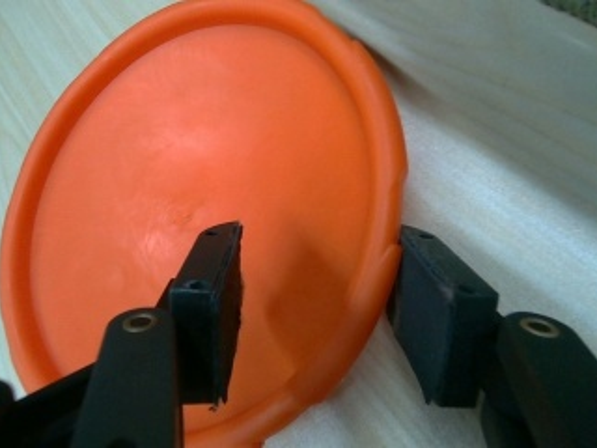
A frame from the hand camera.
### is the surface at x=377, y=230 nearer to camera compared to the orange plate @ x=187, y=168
yep

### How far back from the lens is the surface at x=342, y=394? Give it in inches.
4 in

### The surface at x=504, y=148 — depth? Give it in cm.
11 cm

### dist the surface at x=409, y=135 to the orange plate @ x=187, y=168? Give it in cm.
7 cm

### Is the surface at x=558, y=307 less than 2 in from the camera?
nope

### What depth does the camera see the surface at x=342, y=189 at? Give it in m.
0.10 m

